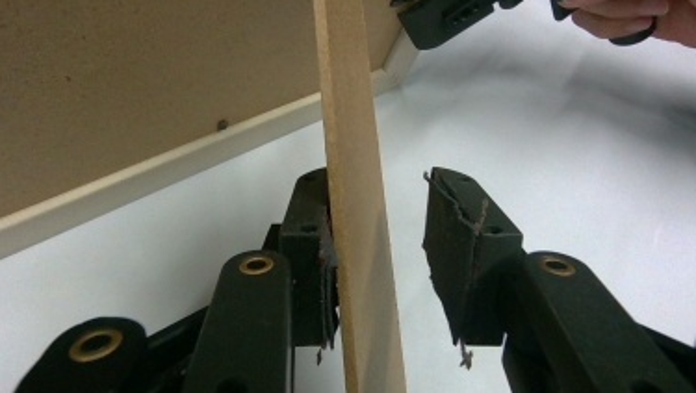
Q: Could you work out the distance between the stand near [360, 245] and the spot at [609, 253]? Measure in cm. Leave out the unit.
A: 18.6
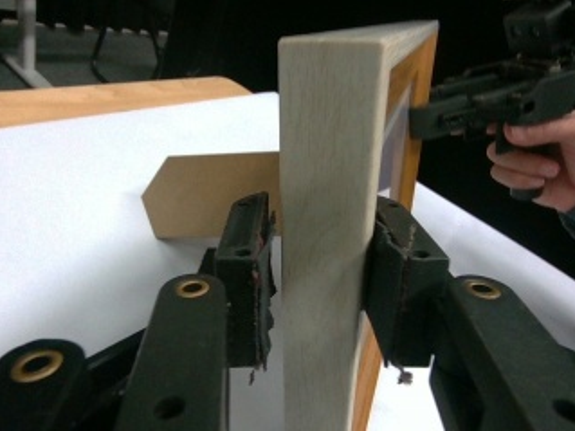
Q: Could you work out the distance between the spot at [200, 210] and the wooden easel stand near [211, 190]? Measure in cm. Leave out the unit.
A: 1.7
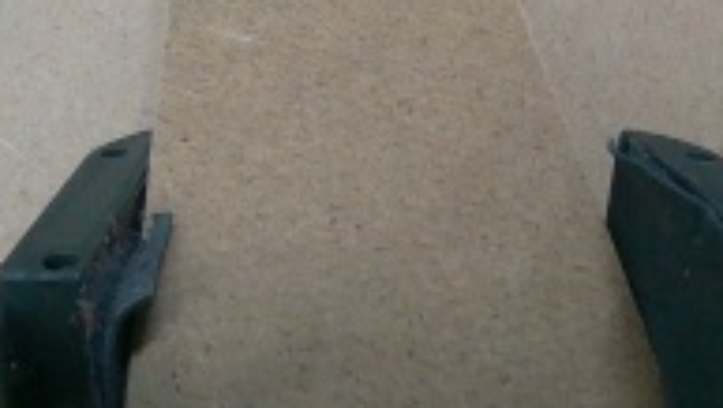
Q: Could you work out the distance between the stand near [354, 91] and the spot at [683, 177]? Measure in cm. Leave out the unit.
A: 4.0
